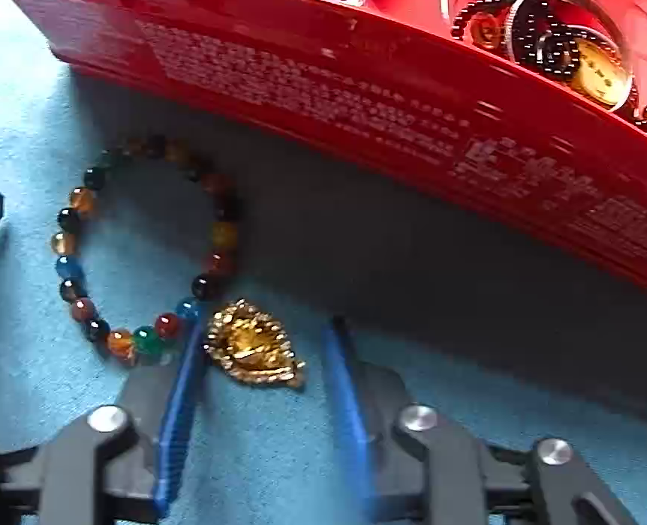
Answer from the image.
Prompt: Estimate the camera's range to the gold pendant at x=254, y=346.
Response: Approximately 4.9 inches.

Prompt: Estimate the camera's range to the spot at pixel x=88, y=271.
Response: Approximately 5.1 inches.

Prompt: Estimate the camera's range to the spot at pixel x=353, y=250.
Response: Approximately 5.2 inches.

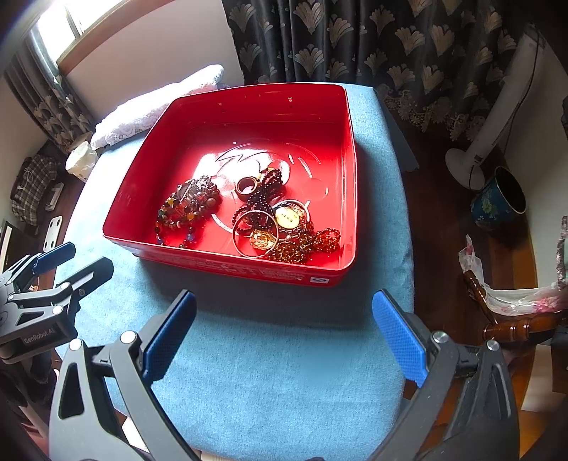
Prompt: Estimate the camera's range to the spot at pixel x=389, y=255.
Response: Approximately 8.0 inches.

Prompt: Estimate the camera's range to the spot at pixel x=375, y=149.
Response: Approximately 10.0 inches.

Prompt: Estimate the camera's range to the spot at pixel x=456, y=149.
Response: Approximately 33.0 inches.

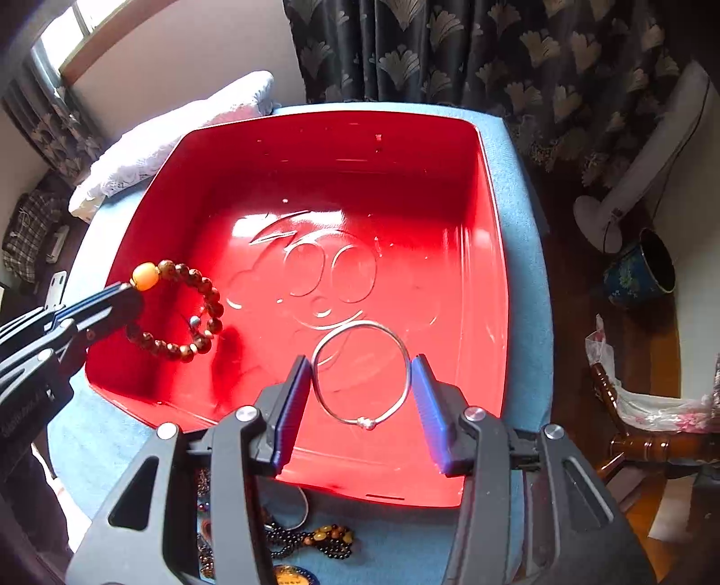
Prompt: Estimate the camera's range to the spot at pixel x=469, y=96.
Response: Approximately 23.9 inches.

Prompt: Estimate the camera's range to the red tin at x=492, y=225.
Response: Approximately 5.2 inches.

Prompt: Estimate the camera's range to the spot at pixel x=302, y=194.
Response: Approximately 8.9 inches.

